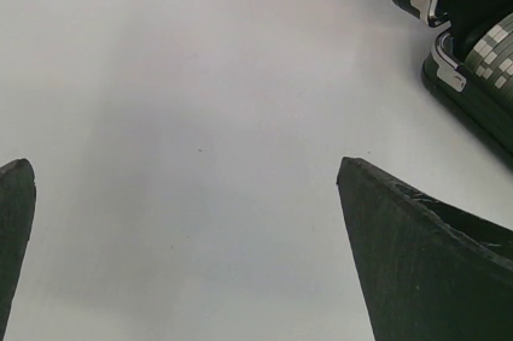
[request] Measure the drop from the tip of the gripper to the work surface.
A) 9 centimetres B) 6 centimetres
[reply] A)
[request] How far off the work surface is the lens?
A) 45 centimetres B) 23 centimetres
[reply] B)
